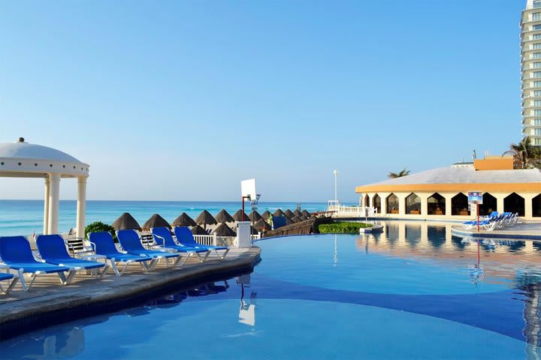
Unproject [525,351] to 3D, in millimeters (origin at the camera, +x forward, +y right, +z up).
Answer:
(4902, 2937, -1977)

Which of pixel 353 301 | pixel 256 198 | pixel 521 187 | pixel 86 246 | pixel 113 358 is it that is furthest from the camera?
pixel 521 187

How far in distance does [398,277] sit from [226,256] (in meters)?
4.18

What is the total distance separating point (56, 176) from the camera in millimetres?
10305

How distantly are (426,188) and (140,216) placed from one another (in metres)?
57.9

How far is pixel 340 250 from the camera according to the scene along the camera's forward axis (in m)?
14.2

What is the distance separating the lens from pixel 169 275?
26.4 ft

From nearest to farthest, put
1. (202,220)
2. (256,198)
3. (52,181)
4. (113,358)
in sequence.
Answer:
(113,358), (52,181), (256,198), (202,220)

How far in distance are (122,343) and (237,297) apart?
266cm

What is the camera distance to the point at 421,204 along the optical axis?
32844 millimetres

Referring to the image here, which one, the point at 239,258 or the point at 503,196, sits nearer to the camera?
the point at 239,258

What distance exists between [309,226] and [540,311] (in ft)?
45.0

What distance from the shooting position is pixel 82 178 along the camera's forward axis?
11586 mm

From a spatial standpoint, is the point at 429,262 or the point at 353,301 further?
the point at 429,262

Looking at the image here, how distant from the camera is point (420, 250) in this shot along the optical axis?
1389 cm

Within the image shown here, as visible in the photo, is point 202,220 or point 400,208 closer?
point 202,220

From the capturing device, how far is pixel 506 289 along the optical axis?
316 inches

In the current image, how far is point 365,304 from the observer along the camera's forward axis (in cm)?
711

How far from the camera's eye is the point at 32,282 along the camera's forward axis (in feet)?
21.5

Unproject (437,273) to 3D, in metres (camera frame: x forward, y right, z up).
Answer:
(9.76, 3.83, -2.14)

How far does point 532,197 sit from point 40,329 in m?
31.8

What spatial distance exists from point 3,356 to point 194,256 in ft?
21.0

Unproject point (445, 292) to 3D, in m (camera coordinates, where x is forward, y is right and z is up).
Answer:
(7.88, 3.23, -2.08)
